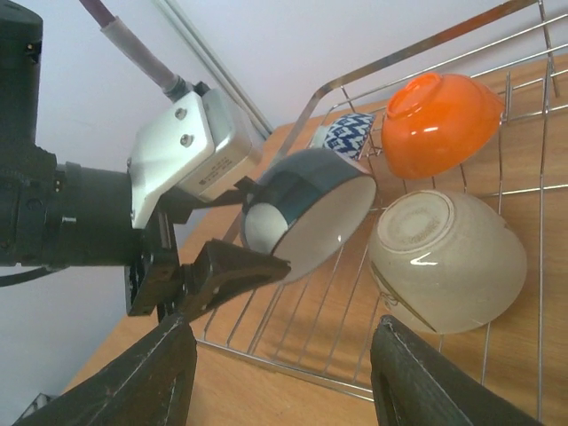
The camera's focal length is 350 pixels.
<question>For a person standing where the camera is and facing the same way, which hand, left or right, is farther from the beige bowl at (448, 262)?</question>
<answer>Left</answer>
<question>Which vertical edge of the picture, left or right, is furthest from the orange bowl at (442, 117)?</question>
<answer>Left</answer>
